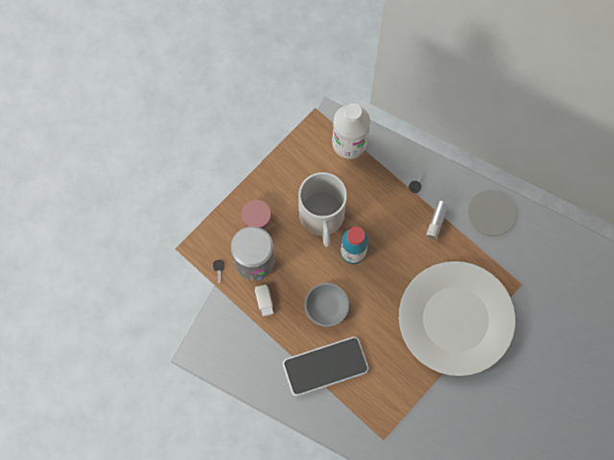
Please tell me the depth of the mug near (322,202) as seen from the camera. [m]
2.0 meters
how far is it the surface at (62,245) to the cylinder near (256,214)
[m]
0.9 meters
Need depth of the bowl near (326,305) from the camera. [m]
2.0 meters
Guess how far the surface at (613,255) is from the lens. [m]
2.0 meters
